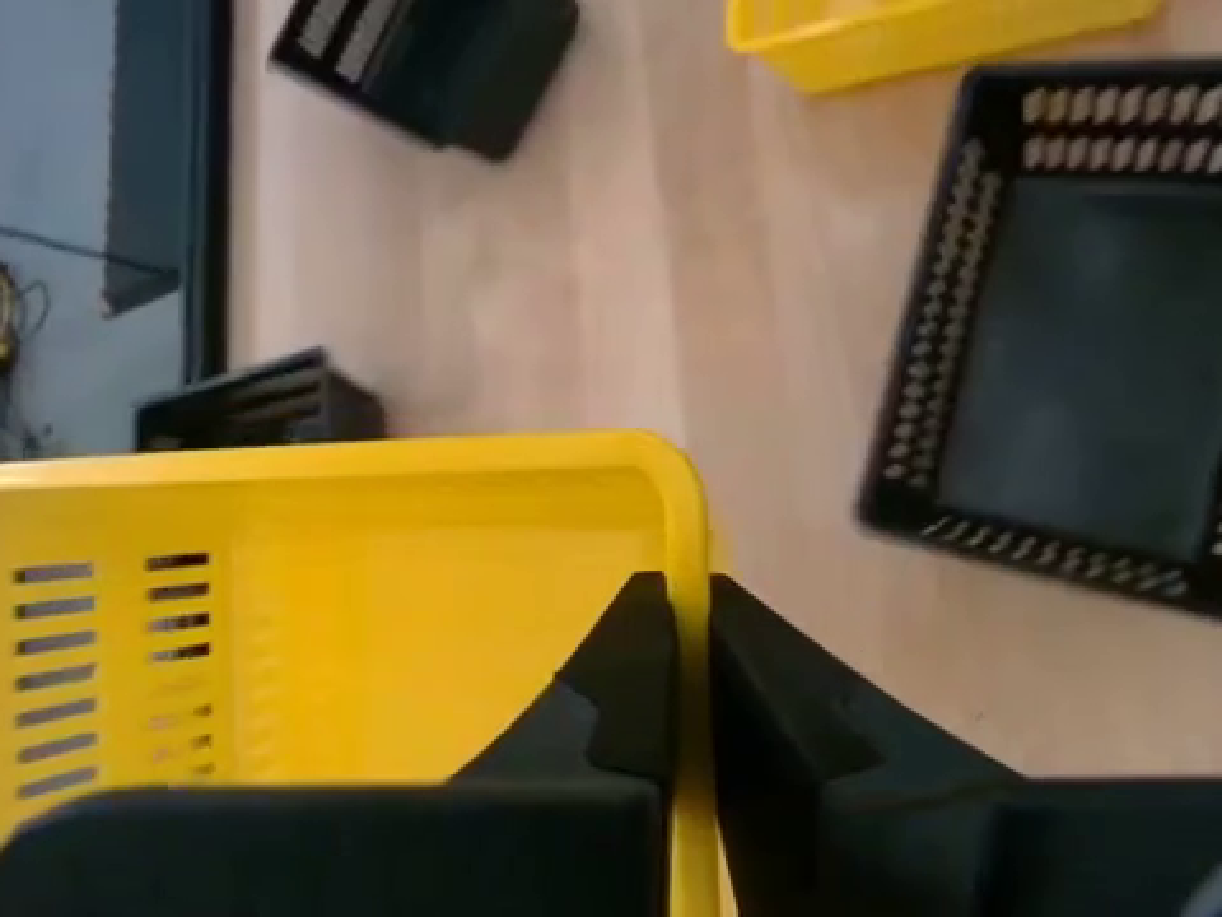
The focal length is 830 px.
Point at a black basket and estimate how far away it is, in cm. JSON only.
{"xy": [1157, 202], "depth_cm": 27.7}
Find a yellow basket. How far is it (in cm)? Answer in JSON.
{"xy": [199, 602], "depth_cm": 17.5}
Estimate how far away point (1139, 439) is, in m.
0.273
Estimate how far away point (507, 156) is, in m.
0.420
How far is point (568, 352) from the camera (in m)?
0.387
